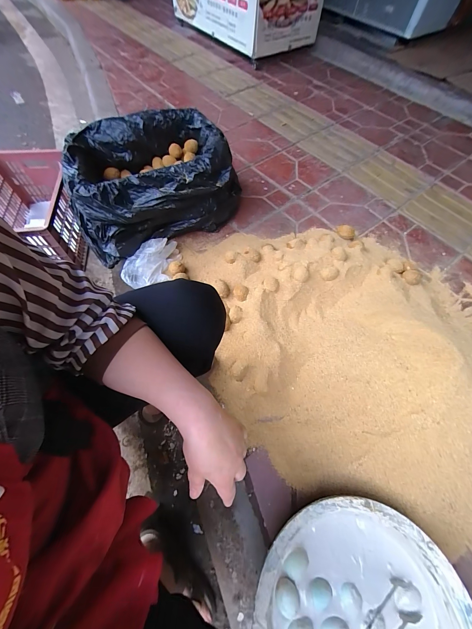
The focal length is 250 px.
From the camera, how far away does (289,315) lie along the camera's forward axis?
2.646 ft

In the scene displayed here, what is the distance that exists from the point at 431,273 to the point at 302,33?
2158 millimetres

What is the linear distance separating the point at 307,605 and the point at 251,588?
12.4 cm

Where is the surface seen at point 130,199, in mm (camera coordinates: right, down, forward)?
(-339, -368, 790)

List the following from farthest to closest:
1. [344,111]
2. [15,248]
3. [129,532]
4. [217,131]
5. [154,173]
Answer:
[344,111], [217,131], [154,173], [129,532], [15,248]

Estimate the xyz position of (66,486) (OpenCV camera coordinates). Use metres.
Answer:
(-0.198, 0.201, 0.289)

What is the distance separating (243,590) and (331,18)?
3.08m

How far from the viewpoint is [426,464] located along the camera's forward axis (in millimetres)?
542

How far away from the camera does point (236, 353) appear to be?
735mm

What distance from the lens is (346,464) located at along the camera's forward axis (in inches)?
22.86

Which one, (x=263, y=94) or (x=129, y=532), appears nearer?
(x=129, y=532)

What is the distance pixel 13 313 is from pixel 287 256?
2.476 feet

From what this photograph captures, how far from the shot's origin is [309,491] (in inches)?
23.84

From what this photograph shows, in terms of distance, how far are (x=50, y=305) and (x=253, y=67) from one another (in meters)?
2.44

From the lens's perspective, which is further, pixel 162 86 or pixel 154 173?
pixel 162 86

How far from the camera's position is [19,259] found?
0.734ft

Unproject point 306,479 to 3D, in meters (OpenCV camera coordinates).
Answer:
(0.174, 0.406, 0.608)

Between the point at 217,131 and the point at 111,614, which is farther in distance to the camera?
the point at 217,131

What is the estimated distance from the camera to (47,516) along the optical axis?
25.5cm

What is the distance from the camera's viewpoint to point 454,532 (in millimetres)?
563

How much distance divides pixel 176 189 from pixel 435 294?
939mm

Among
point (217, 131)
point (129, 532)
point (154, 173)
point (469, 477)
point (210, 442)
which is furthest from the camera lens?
point (217, 131)

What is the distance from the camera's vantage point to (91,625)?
26.7 cm
